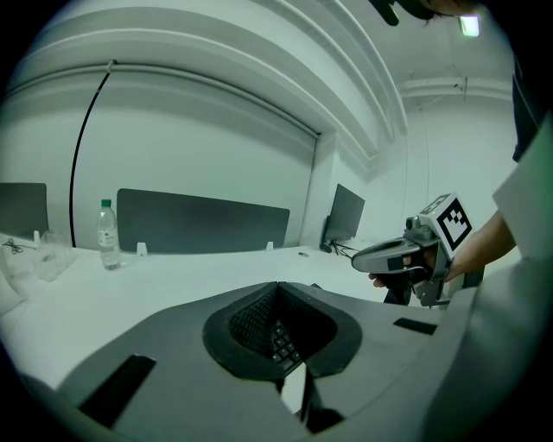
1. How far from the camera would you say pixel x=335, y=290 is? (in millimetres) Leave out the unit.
447
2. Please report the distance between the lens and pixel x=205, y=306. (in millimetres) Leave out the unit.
63
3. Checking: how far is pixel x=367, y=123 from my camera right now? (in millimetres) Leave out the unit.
1234
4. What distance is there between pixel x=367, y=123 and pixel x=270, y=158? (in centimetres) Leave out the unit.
143.4
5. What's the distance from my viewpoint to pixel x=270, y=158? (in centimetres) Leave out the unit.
98.1
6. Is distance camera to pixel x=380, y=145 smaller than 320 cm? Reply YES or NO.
YES.
